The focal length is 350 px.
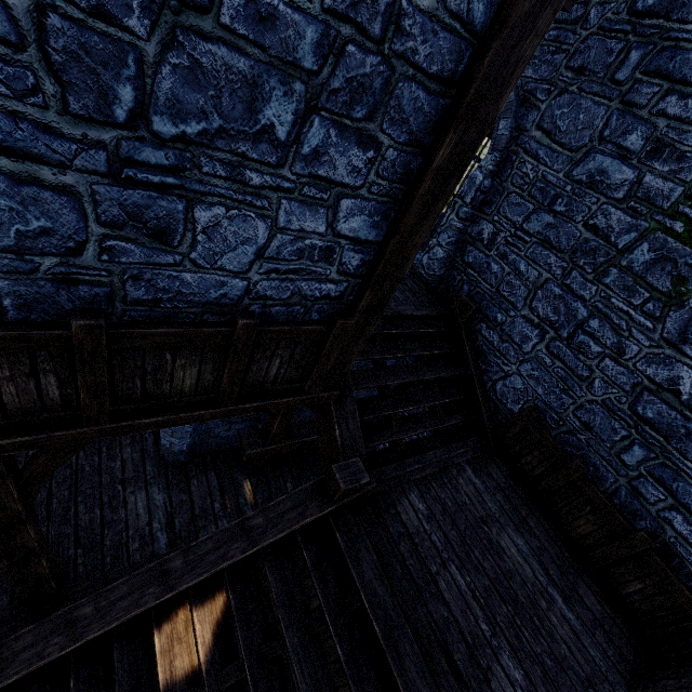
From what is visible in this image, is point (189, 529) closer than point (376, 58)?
No

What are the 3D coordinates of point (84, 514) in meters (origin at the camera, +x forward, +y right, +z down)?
(5.55, -4.19, 2.70)

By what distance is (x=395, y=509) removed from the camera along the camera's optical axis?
4.41 m

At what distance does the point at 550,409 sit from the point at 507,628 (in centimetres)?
296

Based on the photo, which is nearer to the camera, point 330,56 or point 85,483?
point 330,56

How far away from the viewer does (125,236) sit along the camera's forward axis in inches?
78.5

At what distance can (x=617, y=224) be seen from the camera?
4543mm

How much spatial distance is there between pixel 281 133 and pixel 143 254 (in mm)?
1098

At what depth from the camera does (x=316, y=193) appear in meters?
2.32

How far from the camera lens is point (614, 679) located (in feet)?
12.9

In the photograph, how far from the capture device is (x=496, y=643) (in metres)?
3.72

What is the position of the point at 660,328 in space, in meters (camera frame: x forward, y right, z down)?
(4.25, 3.85, -0.22)

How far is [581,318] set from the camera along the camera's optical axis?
494 cm

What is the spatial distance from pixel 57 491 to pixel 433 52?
752 centimetres

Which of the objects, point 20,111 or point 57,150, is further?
point 57,150

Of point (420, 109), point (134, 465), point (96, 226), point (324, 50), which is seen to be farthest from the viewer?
point (134, 465)

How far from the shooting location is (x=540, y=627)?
4.04 meters

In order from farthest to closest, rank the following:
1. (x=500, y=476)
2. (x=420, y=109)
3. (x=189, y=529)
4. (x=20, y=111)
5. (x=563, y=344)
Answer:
(x=189, y=529) > (x=500, y=476) > (x=563, y=344) > (x=420, y=109) > (x=20, y=111)

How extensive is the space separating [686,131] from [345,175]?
4455mm

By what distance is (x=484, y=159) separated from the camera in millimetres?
5879

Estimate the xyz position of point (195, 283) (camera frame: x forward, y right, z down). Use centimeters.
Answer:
(241, -105, -43)

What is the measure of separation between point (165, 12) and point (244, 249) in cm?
119

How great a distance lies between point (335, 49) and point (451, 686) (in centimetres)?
507
